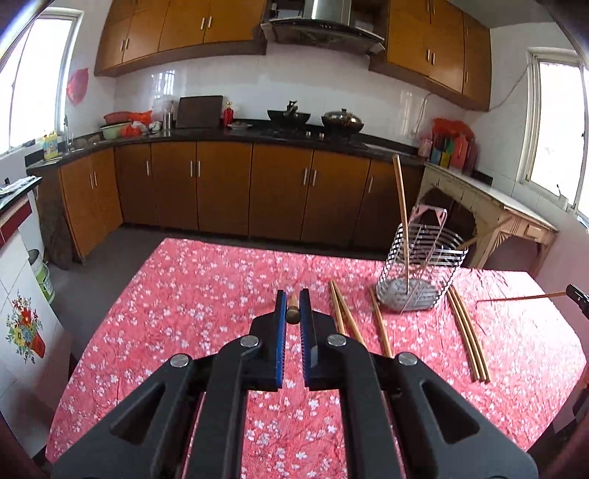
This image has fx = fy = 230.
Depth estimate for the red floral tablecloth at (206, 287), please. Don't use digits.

Thirty-five centimetres.

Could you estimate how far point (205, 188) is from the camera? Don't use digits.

One hundred forty-three centimetres.

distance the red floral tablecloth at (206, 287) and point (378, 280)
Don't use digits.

Thirty centimetres.

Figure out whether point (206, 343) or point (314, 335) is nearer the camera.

Point (314, 335).

